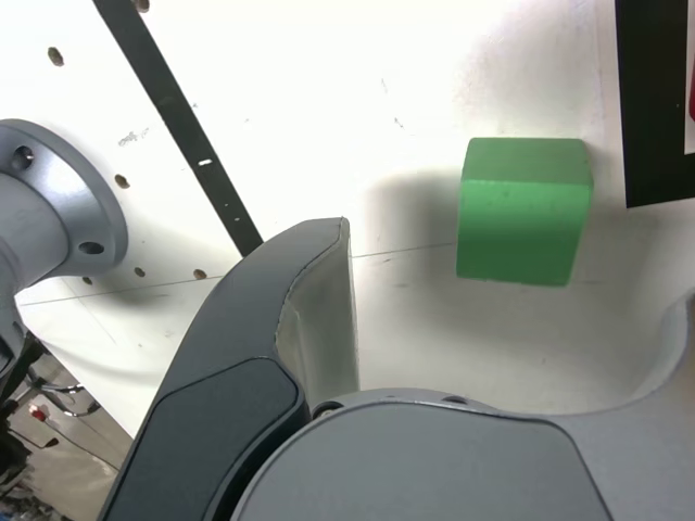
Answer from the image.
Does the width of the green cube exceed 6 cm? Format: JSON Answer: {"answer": false}
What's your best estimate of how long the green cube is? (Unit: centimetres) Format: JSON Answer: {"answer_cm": 5.5}
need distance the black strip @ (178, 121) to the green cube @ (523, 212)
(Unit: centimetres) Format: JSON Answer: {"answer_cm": 16.4}
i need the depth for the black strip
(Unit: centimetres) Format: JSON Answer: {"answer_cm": 20.6}
